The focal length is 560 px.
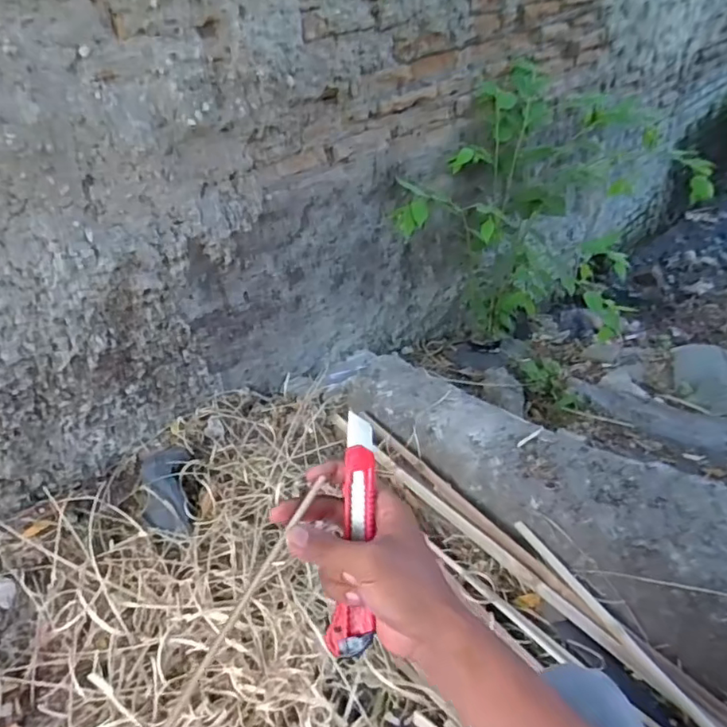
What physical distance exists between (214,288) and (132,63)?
1.425 feet

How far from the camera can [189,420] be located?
3.977ft

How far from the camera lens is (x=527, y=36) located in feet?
5.770

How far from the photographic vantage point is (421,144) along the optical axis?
5.028ft

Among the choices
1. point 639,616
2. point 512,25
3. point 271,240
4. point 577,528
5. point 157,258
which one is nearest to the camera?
point 639,616

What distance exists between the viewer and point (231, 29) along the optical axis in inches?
40.26

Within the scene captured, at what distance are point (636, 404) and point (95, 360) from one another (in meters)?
1.348

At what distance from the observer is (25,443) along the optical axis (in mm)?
1010

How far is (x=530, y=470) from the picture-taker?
1047 millimetres

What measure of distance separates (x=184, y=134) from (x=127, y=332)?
15.17 inches

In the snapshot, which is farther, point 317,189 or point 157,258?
point 317,189

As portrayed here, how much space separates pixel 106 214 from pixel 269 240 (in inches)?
14.18

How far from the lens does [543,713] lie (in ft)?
1.124

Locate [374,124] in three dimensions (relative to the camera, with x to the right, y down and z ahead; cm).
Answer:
(2.7, -59.4, 138.4)

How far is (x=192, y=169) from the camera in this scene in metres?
1.064

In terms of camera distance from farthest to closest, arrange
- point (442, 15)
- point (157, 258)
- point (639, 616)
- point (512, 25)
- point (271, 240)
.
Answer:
point (512, 25) > point (442, 15) > point (271, 240) > point (157, 258) > point (639, 616)

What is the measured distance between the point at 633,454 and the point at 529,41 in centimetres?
132.3

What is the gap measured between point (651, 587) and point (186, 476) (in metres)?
0.827

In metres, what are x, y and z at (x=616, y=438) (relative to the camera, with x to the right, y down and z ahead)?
(0.639, 0.190, 1.404)

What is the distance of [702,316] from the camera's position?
98.03 inches

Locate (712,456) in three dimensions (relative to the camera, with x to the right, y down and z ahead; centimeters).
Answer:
(82.8, 22.0, 132.1)

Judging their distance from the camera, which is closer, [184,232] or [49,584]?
[49,584]
